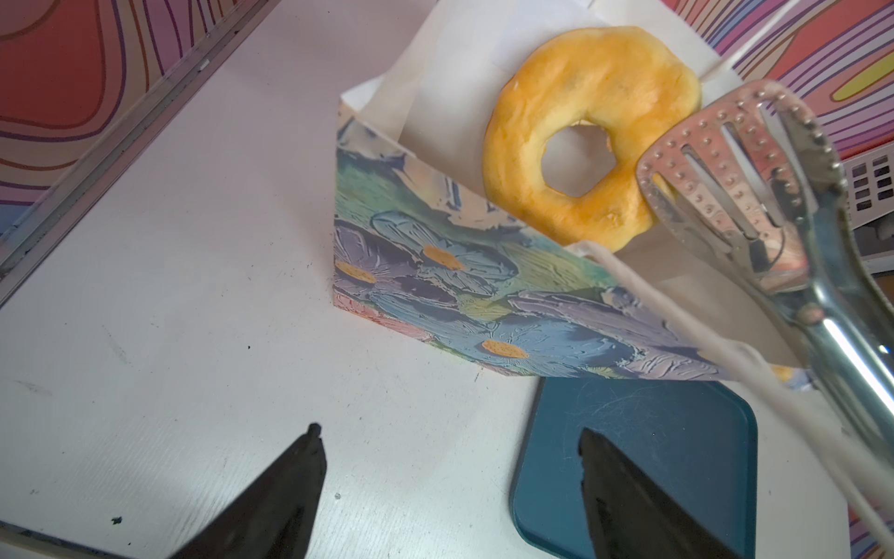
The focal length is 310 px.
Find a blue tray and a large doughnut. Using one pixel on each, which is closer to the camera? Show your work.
Blue tray: at (684, 429), depth: about 42.4 cm
Large doughnut: at (603, 76), depth: about 13.8 cm
Comparison: 13.8 < 42.4
Closer: large doughnut
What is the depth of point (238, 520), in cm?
6.3
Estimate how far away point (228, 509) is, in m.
0.067
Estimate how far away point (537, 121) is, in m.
0.148
